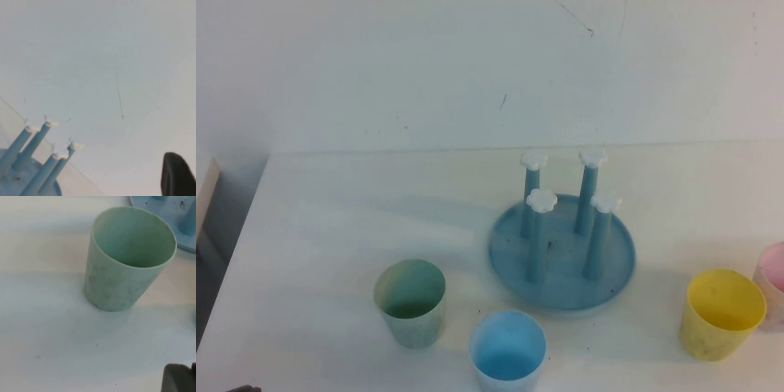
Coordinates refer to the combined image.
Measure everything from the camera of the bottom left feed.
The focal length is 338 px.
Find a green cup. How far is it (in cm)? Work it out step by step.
Position in the image: (128, 260)
Opposite edges: (85, 295), (155, 215)
Span in pixels = sqrt((155 - 85)**2 + (295 - 215)**2) = 106 px
Physical span ~ 10.8 cm
Distance = focal length * physical span / span in pixels = 338 * 10.8 / 106 = 34.4 cm
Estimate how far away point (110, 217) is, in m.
0.333
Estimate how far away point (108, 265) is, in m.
0.300
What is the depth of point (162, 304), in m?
0.386
